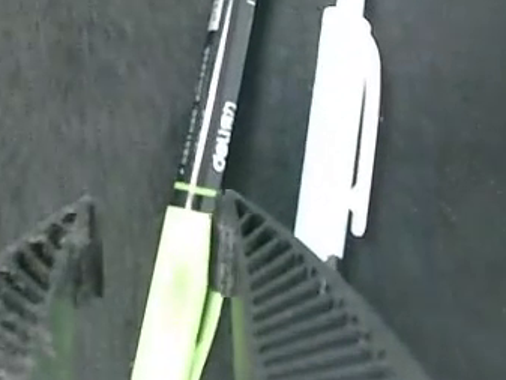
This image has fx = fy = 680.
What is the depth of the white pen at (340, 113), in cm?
15.3
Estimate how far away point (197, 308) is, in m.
0.148
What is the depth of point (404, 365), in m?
0.090
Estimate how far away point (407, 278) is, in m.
0.156
